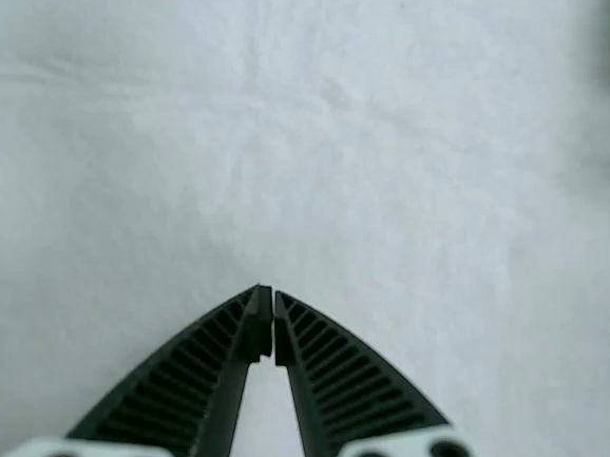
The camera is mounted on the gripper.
farther from lens, the spot at (298, 143) or the spot at (351, 362): the spot at (298, 143)
distance the spot at (492, 389) to the spot at (351, 362): 68 millimetres
the spot at (440, 296)–the spot at (75, 171) distance: 128 millimetres
